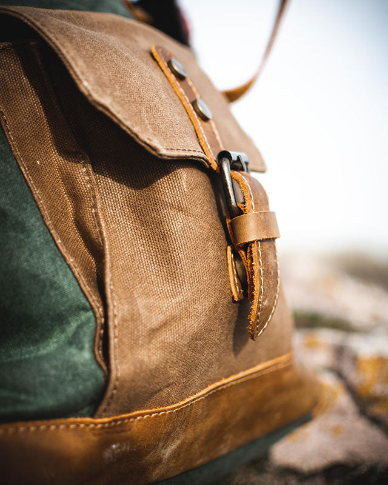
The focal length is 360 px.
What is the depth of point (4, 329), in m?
0.165
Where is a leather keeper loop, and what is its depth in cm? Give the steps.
Pixel: (254, 227)
Opposite edges: (232, 231), (277, 223)
Size in pixels = sqrt((277 - 232)^2 + (231 - 223)^2) = 46 px
True size ≈ 2.4 cm
Depth = focal length * true size / size in pixels = 360 * 2.4 / 46 = 18.8 cm
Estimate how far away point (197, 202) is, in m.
0.190
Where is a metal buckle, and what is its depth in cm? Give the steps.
Pixel: (226, 177)
Opposite edges: (231, 151), (231, 218)
Size in pixels = 218 - 151 = 67 px
True size ≈ 3.6 cm
Depth = focal length * true size / size in pixels = 360 * 3.6 / 67 = 19.3 cm
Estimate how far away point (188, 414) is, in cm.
19.4
